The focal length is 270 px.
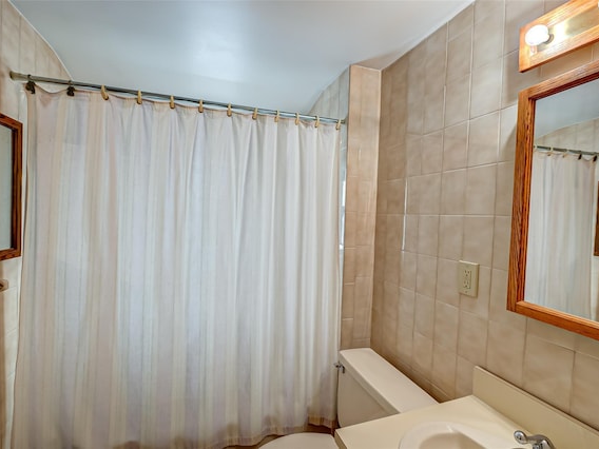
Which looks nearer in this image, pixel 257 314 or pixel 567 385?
pixel 567 385

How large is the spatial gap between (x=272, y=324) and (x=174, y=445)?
0.76 meters

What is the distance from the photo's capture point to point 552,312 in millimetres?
806

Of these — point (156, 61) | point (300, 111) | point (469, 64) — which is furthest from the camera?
point (300, 111)

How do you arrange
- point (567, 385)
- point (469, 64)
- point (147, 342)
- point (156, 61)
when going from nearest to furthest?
point (567, 385) < point (469, 64) < point (147, 342) < point (156, 61)

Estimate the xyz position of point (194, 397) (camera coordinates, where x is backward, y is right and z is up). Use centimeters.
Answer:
(-143, -55, -91)

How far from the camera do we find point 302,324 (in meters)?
1.57

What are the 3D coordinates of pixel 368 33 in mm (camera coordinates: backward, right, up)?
(-1326, 331, 923)

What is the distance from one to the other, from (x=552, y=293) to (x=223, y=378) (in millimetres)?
1463

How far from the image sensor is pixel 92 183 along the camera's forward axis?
4.06ft

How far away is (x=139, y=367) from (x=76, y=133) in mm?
1152

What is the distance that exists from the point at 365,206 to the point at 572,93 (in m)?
0.97

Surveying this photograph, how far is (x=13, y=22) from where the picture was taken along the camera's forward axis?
1194mm

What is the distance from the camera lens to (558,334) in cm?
82

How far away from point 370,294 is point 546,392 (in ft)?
2.93

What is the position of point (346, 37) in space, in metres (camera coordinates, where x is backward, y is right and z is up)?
(-1.36, 0.23, 0.93)

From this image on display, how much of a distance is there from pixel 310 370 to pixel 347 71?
1.77 m

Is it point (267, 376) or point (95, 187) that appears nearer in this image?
point (95, 187)

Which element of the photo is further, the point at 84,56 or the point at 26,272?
the point at 84,56

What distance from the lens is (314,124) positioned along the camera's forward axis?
1.56m

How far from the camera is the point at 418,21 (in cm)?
125

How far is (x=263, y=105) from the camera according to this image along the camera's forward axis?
7.41 ft

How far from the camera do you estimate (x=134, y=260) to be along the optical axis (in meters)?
1.31
